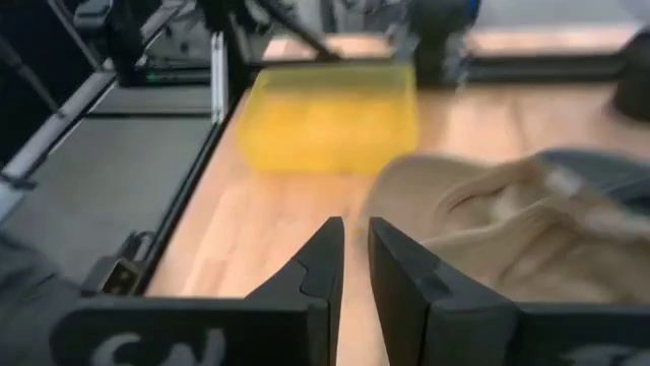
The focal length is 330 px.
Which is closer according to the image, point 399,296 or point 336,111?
point 399,296

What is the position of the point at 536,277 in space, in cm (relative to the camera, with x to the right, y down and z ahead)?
(20.9, 9.2, 32.0)

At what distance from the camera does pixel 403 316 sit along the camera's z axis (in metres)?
0.072

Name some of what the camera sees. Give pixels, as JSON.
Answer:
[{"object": "tan cap", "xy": [488, 224]}]

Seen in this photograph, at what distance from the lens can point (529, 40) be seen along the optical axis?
64.9 cm

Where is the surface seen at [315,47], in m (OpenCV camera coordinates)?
(-0.015, -0.240, 0.581)

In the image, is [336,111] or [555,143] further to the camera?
[336,111]

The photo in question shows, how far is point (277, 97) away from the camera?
619mm

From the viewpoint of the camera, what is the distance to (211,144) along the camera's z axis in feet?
1.869

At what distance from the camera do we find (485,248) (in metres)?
0.322

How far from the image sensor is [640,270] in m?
0.298

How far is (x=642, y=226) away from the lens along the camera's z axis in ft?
0.971

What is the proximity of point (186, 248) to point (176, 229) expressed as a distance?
4.2cm

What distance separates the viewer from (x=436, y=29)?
1.692 feet

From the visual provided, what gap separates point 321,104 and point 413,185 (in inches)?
10.06

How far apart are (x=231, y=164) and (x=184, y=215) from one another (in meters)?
0.111

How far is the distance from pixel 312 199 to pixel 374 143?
0.117 m

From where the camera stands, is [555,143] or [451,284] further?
[555,143]
